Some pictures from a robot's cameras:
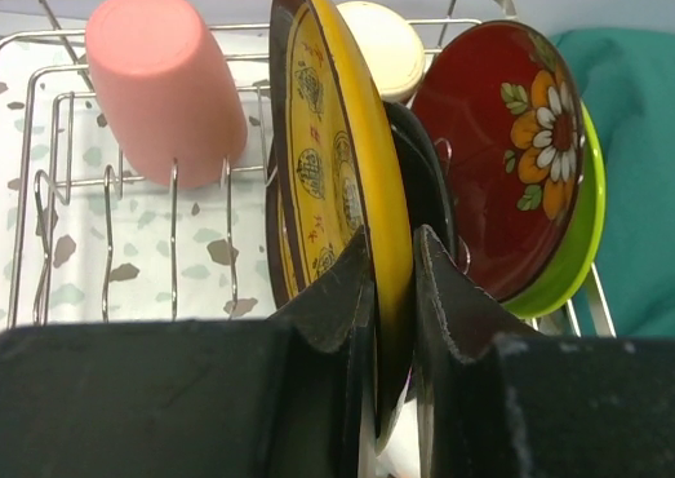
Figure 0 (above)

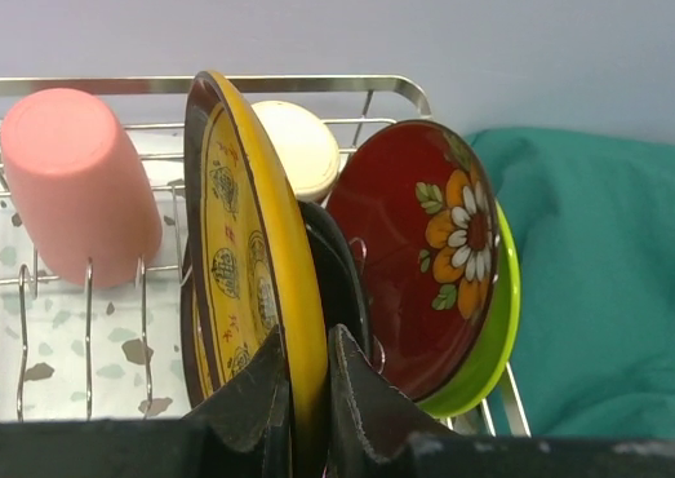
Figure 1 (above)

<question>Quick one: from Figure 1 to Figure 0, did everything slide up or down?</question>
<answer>up</answer>
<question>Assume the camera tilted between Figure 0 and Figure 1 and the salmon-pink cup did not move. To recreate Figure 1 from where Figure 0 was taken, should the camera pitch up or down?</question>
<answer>up</answer>
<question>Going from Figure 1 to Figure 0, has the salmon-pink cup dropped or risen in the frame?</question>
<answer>risen</answer>
